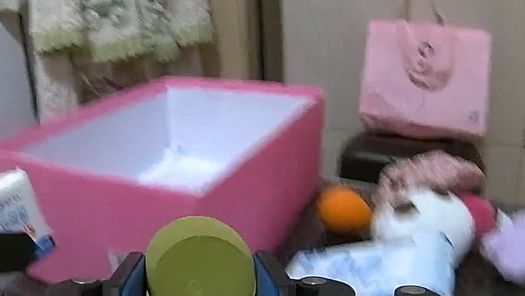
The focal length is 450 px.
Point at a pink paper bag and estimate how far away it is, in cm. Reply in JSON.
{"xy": [427, 75], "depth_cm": 94.1}
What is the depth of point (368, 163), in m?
0.984
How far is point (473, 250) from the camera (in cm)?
32.8
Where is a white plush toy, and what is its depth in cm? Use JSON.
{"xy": [427, 220], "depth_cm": 29.6}
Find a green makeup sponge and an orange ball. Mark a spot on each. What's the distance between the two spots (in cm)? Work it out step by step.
Green makeup sponge: pixel (201, 273), depth ≈ 13.0 cm
Orange ball: pixel (343, 208), depth ≈ 38.6 cm
Gap across the image ≈ 12.9 cm
Depth gap = 38.6 - 13.0 = 25.6 cm
Total distance = sqrt(gap across the image^2 + depth gap^2) = sqrt(12.9^2 + 25.6^2) = 28.7 cm
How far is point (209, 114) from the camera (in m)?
0.547
